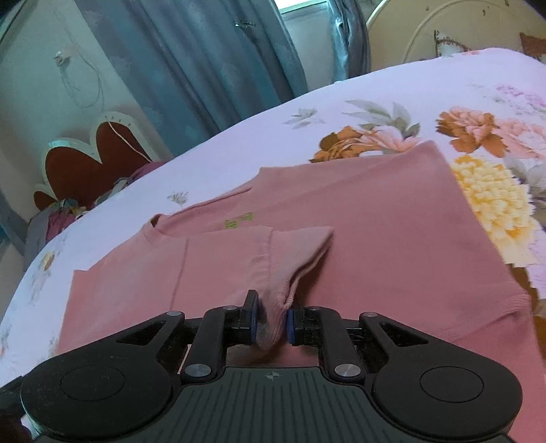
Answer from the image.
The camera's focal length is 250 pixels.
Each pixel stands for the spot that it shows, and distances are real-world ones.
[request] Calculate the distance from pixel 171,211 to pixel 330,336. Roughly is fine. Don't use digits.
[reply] thirty-two centimetres
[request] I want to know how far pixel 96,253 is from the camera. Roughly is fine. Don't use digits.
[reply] thirty-eight centimetres
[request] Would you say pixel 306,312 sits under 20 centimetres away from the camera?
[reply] yes
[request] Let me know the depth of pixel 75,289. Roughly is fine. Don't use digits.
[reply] thirty-one centimetres
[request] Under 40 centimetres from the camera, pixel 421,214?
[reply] yes
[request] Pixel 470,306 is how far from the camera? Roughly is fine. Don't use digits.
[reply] eleven centimetres
